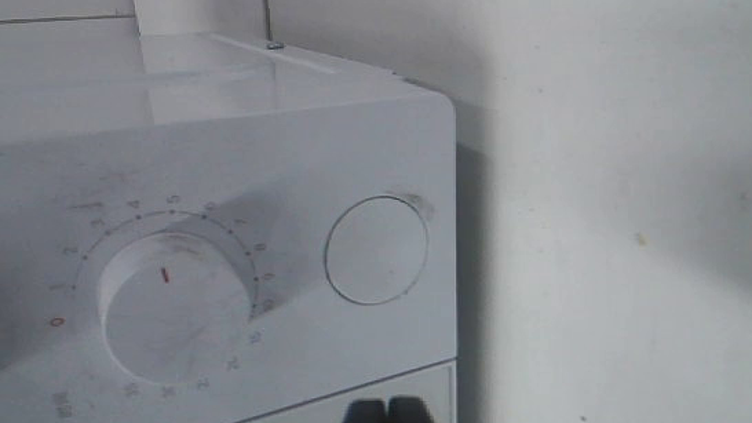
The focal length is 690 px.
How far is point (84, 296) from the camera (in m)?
0.180
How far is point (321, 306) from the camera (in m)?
0.211
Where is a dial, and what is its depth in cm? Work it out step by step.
Pixel: (174, 301)
Edge pixels: (138, 239), (205, 374)
Apparent size = sqrt((205 - 138)^2 + (374 - 239)^2) = 151 px
Actual size ≈ 3.9 cm
Depth = focal length * actual size / apparent size = 690 * 3.9 / 151 = 17.8 cm
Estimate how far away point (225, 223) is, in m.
0.189
